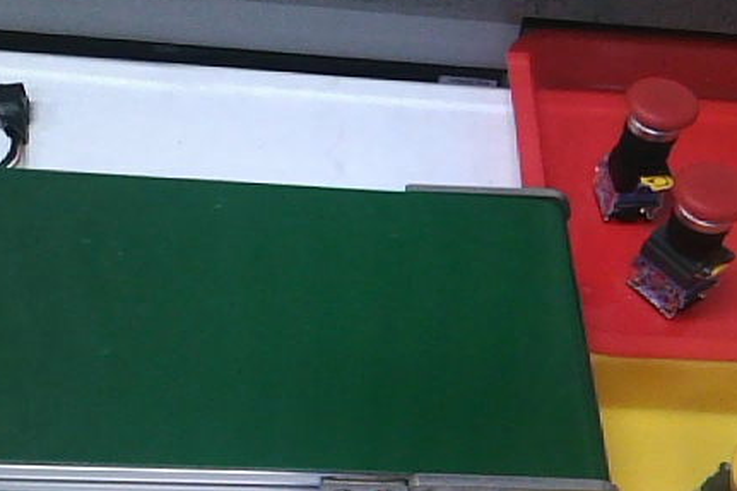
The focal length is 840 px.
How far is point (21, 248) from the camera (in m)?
0.362
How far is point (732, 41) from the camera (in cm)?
53.3
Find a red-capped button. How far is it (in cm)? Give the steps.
Position in the image: (662, 105)
Opposite edges: (626, 92), (697, 116)
Span in the image = √((697 - 626)² + (116 - 92)²) = 75 px
Actual span ≈ 3.8 cm
Distance = focal length × actual span / span in the image = 840 × 3.8 / 75 = 42.6 cm
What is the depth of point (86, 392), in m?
0.325
